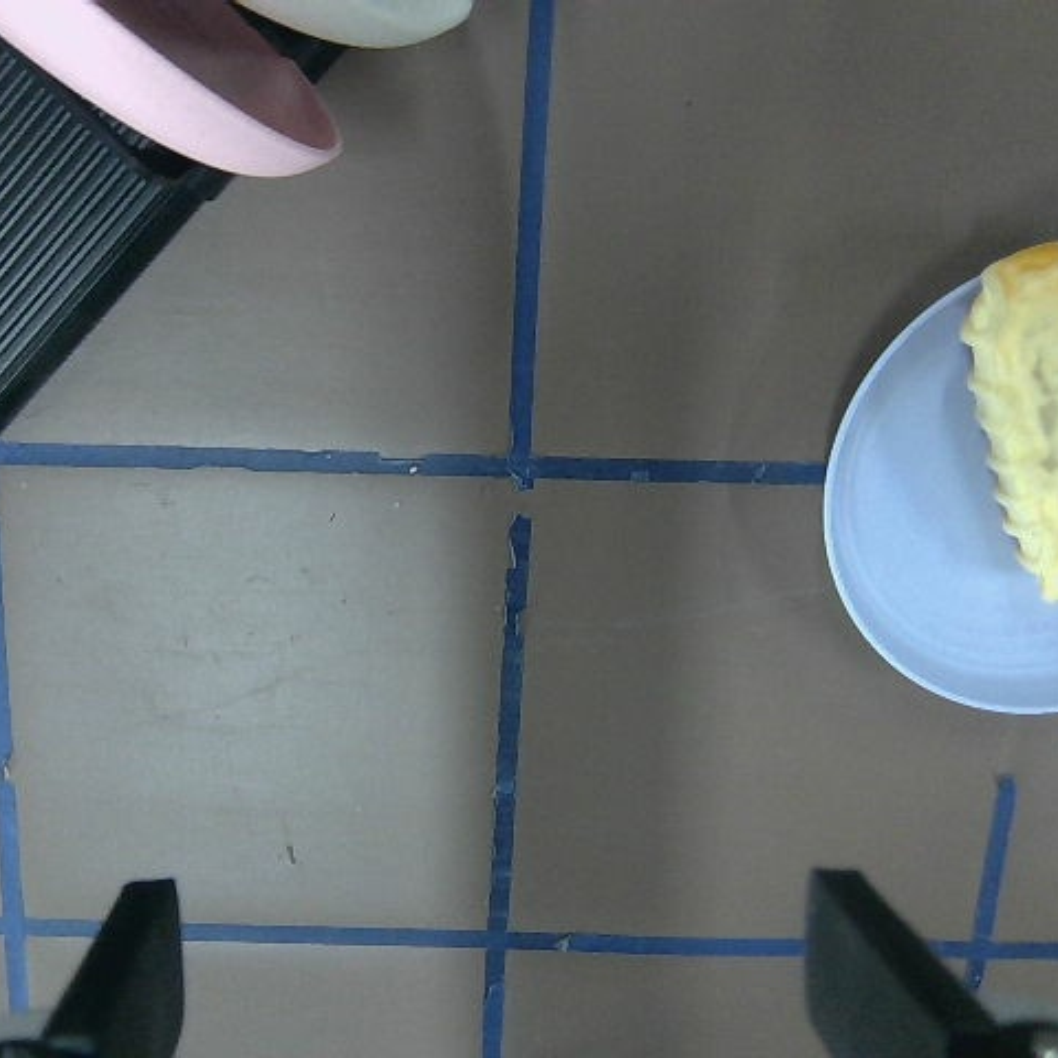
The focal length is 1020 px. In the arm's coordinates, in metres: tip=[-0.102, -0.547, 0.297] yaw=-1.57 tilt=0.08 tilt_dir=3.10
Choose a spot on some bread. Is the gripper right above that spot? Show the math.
Bread: pixel (1043, 422)
Going straight down, the gripper lands at: (438, 532)
Gap right in the image ≈ 0.235 m
Gap up in the image ≈ 0.048 m
Image right, in the arm's axes = (cos(yaw), sin(yaw)) = (cos(-1.57), sin(-1.57)) = (0.001, -1.000)
Image up, in the arm's axes = (-sin(yaw), cos(yaw)) = (1.000, 0.001)
Move = gap right × image right + gap up × image up = 0.235 × (0.001, -1.000) + 0.048 × (1.000, 0.001) = (0.048, -0.235) m
New position = tip + move = (-0.102, -0.547) + (0.048, -0.235) = (-0.054, -0.782) m
Distance to move = √(0.048² + (-0.235)²) = 0.240 m
Lined up (within 0.02 m)? 0.240 ≥ 0.02, so no
